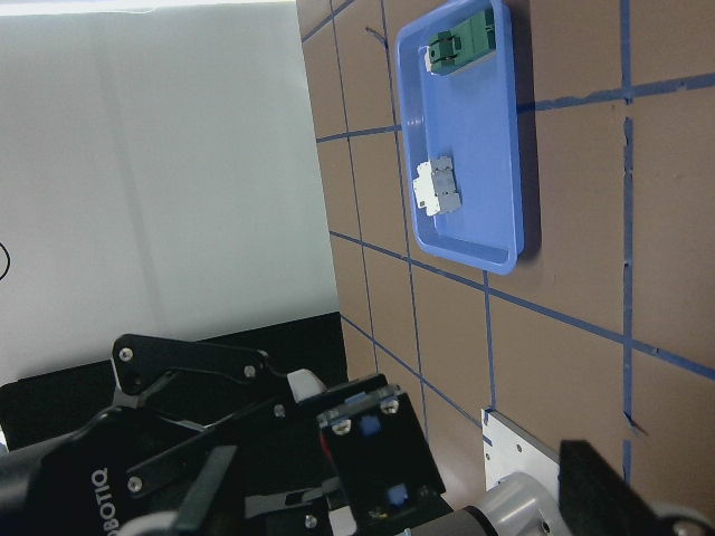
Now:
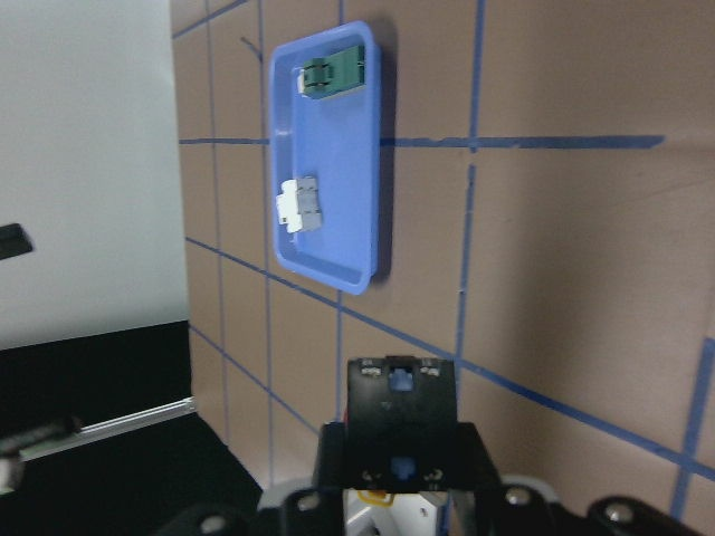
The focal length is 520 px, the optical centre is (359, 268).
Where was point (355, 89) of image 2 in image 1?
[486, 57]
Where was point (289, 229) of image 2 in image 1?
[428, 212]
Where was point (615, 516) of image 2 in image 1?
on the gripper
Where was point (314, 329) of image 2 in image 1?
[461, 314]
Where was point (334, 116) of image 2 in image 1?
[465, 90]
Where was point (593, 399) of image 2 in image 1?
out of view
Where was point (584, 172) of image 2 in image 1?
out of view
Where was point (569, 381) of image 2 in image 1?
out of view
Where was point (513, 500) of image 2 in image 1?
on the gripper
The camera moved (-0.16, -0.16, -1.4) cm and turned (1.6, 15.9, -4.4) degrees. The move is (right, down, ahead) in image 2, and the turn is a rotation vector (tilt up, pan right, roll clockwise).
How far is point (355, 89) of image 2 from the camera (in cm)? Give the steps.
Match in image 1: (486, 57)
Lens distortion: small
Without the rotation = (486, 57) rotated by (-1.6, -15.9, 4.4) degrees = (353, 85)
Parallax in y = 85 − 89 = -4 px, too small to triangulate
Depth ≈ 63.0 cm
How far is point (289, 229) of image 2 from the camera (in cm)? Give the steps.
Match in image 1: (428, 212)
Lens distortion: small
Without the rotation = (428, 212) rotated by (-1.6, -15.9, 4.4) degrees = (286, 227)
Parallax in x = 286 − 289 = -3 px, too small to triangulate
Depth ≈ 74.4 cm
